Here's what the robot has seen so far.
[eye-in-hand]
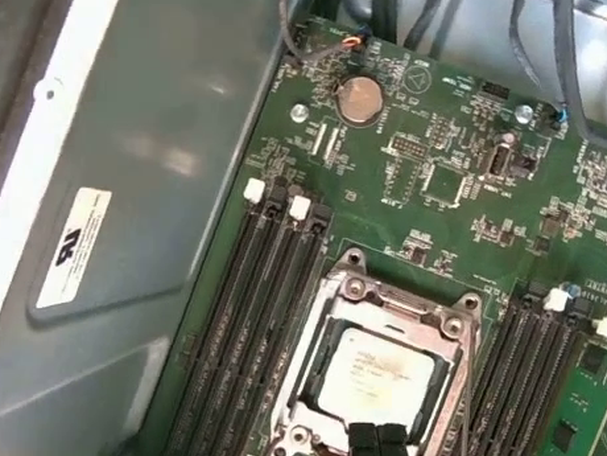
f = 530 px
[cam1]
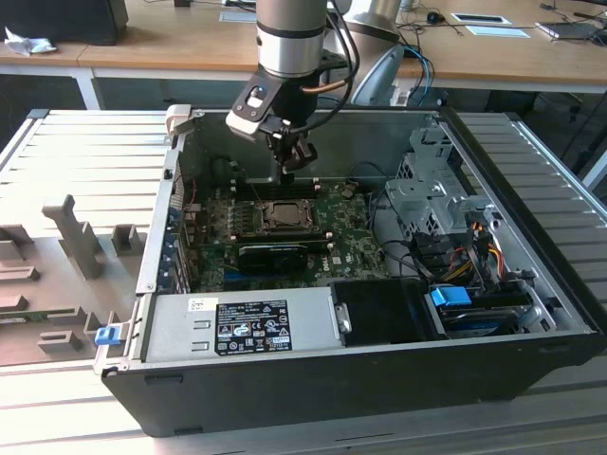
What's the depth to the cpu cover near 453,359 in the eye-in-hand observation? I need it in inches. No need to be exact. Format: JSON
{"answer_in": 9}
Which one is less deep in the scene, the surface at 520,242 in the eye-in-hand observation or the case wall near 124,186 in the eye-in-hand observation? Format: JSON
{"answer": "case wall near 124,186 in the eye-in-hand observation"}
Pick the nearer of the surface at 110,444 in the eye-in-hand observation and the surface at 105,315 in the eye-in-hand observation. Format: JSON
{"answer": "surface at 105,315 in the eye-in-hand observation"}
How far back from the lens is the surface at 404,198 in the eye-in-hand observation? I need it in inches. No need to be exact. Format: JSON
{"answer_in": 9}
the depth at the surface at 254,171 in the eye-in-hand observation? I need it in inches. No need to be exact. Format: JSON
{"answer_in": 9}
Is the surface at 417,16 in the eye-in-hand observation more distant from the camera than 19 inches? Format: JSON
{"answer": false}
